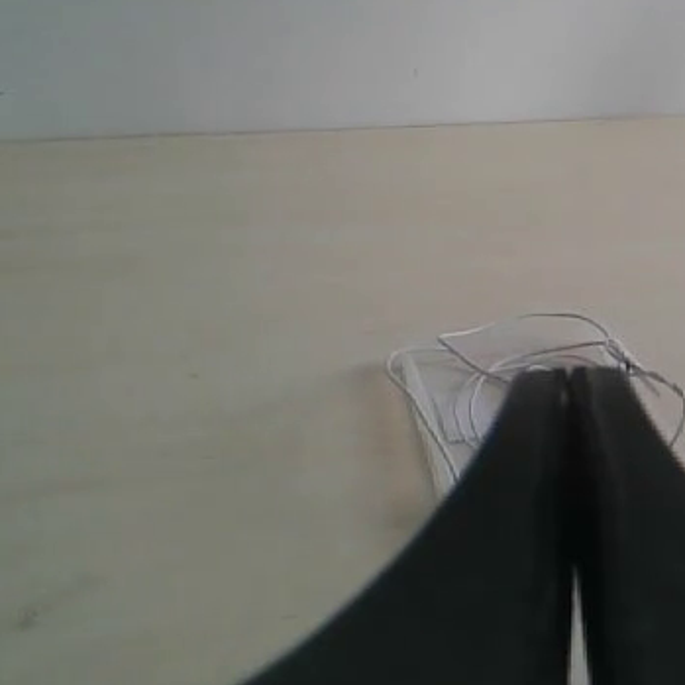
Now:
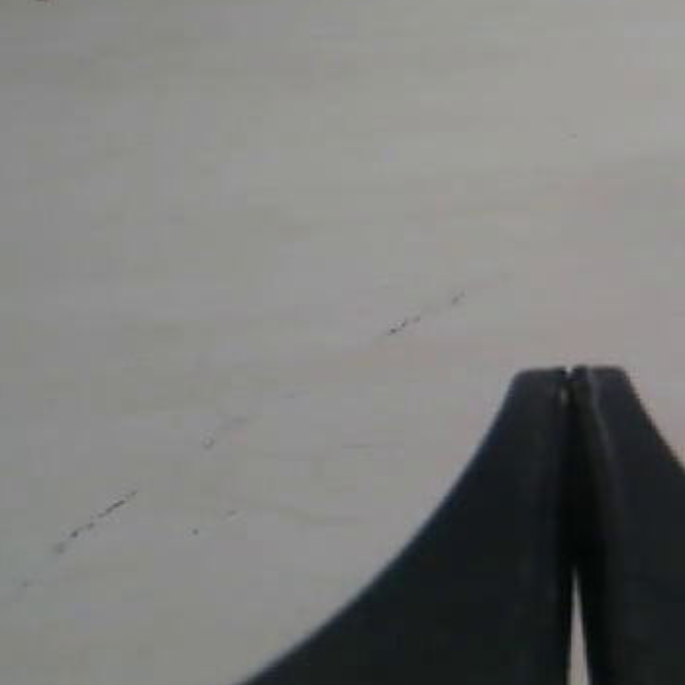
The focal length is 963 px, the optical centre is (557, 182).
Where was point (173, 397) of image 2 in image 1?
out of view
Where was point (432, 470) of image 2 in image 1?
out of view
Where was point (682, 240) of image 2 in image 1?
[299, 516]
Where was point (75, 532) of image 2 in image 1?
out of view
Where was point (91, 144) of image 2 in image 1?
out of view
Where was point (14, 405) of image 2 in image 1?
out of view
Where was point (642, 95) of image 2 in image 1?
[277, 321]
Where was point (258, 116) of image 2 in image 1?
out of view
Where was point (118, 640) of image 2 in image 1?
out of view
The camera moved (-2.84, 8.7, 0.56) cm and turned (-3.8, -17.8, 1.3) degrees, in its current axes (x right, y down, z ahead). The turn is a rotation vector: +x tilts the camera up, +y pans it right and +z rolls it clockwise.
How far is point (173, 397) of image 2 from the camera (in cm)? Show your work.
In image 1: out of view, so can't triangulate
Depth ≈ 35.6 cm
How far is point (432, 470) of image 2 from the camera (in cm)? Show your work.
In image 1: out of view, so can't triangulate
Depth ≈ 32.6 cm
